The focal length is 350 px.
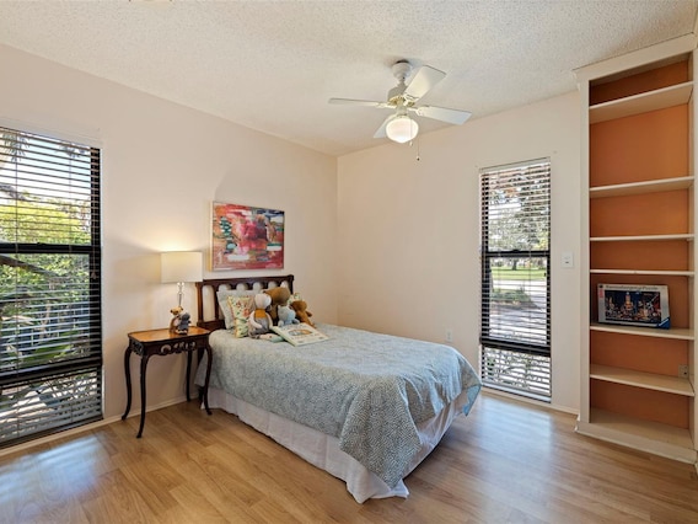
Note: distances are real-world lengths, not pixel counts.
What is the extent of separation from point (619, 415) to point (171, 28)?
162 inches

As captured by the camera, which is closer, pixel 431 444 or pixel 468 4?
pixel 468 4

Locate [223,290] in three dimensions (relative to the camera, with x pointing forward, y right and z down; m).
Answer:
(3.47, -1.22, 0.28)

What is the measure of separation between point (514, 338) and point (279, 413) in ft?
7.30

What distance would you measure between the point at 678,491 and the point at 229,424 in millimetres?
2908

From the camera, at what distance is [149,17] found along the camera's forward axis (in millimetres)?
2097

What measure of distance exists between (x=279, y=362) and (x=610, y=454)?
7.55 ft

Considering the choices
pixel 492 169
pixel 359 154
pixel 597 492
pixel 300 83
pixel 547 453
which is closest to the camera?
pixel 597 492

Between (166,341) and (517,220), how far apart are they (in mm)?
3179

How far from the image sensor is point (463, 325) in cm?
354

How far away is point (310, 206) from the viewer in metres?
4.44

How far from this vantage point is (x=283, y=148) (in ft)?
13.5

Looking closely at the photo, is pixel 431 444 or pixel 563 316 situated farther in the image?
pixel 563 316

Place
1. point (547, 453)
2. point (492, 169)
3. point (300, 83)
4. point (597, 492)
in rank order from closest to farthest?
1. point (597, 492)
2. point (547, 453)
3. point (300, 83)
4. point (492, 169)

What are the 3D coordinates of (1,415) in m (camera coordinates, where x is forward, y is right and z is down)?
(2.42, -2.29, 1.01)

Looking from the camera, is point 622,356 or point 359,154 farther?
point 359,154

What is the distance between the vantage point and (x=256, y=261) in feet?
12.6

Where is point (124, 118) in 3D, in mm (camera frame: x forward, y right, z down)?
(2941, -1827, -1169)

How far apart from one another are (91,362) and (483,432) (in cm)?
303

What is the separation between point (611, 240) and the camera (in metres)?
2.49

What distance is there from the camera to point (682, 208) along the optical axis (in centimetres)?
237

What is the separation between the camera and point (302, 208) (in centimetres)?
435

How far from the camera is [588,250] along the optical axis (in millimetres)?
2499
